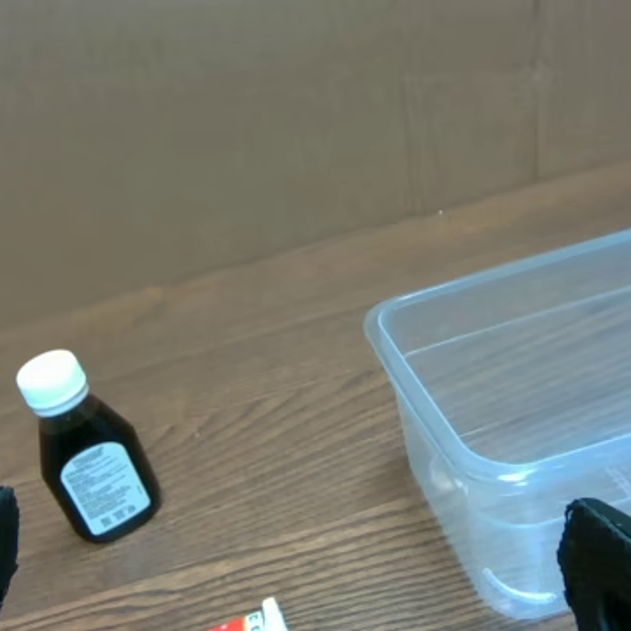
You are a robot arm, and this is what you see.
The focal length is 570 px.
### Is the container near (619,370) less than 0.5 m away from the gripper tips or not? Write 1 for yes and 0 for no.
1

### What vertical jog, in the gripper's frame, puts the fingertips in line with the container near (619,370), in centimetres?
11.1 cm down

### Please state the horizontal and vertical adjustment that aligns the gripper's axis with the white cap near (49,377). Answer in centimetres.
11.6 cm to the left, 7.6 cm down

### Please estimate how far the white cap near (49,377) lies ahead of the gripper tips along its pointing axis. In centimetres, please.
16.4 cm

